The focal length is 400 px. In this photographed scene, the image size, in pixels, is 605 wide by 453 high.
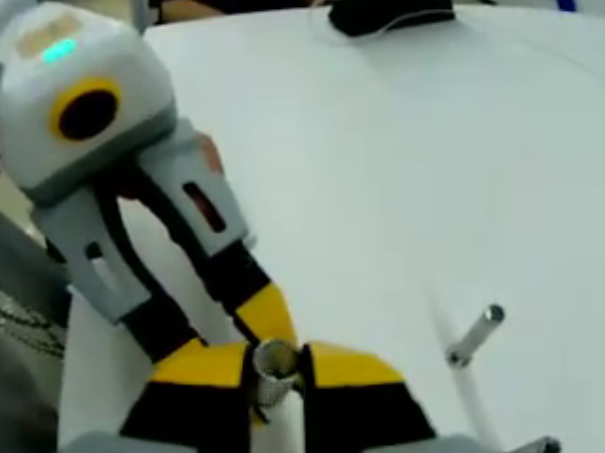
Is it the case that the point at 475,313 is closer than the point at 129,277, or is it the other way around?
the point at 129,277

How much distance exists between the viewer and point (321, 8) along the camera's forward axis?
603 millimetres

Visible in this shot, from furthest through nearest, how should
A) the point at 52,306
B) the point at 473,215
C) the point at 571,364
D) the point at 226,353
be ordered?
the point at 473,215, the point at 52,306, the point at 571,364, the point at 226,353

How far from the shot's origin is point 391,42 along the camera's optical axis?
0.510m

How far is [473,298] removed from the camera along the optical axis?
0.255m

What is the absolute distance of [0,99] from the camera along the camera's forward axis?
0.315 ft

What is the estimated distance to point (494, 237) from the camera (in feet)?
0.939

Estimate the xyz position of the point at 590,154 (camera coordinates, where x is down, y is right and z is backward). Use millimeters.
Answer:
(-62, 319, -350)

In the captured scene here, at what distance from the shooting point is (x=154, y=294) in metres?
0.153

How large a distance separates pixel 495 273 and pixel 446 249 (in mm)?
42

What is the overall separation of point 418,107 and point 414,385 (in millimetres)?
292

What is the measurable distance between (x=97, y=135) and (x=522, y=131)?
40.4cm

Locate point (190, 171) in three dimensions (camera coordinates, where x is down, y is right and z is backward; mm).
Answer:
(-23, -49, -168)

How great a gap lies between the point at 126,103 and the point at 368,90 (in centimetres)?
34.3

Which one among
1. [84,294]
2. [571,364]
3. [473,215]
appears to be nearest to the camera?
[84,294]

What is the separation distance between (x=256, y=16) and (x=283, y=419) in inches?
23.16

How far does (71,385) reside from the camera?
20.7 centimetres

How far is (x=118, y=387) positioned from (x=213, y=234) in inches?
5.20

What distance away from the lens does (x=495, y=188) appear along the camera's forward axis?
1.054 feet

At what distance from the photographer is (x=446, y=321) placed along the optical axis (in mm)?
245

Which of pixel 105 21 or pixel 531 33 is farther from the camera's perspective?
pixel 531 33

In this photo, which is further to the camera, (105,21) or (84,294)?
(84,294)

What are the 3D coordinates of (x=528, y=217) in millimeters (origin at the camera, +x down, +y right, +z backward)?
(-1, 190, -299)
